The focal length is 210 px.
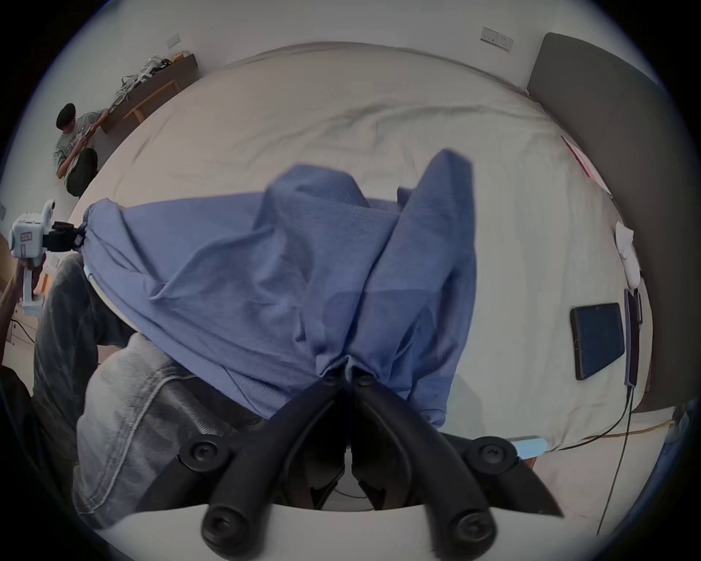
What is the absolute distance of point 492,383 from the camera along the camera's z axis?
12.2cm

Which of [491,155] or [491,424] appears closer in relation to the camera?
[491,424]

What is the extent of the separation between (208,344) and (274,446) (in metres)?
0.140

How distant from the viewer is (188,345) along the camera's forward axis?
145mm

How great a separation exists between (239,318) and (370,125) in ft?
0.859

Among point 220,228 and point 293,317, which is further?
point 220,228

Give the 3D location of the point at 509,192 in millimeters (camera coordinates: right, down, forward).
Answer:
(182, -101, 177)

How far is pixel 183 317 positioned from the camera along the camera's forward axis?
0.517ft

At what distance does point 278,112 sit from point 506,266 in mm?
365

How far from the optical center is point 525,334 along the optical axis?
0.132 m

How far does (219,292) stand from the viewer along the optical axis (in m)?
0.161

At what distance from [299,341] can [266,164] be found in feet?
0.609

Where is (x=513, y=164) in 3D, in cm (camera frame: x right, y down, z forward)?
(22.7, -16.2, 19.8)

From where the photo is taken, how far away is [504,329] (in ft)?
0.441

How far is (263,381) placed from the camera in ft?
0.433

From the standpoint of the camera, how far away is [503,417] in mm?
111

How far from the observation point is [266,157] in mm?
196

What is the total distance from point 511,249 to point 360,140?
0.197 m

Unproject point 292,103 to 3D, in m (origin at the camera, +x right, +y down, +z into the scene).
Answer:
(-0.096, -0.297, 0.253)

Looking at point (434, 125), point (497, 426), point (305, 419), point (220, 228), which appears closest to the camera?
point (305, 419)

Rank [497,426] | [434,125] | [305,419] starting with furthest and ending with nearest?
[434,125], [497,426], [305,419]

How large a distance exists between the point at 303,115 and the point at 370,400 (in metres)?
0.335
